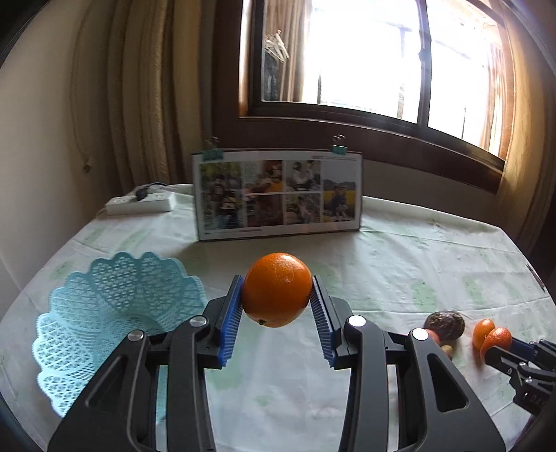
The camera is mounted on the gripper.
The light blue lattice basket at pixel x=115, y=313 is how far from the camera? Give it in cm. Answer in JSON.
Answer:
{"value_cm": 19.3}
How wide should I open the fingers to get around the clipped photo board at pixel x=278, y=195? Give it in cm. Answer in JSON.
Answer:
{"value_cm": 13.9}
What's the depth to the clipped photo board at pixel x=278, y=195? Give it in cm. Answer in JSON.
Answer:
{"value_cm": 34.1}
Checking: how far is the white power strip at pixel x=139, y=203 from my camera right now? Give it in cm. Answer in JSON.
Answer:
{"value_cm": 40.4}
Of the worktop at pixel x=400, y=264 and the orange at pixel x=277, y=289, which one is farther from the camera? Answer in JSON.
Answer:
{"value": "worktop"}
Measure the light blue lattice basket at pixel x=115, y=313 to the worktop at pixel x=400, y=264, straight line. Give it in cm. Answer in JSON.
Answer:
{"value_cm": 41.4}
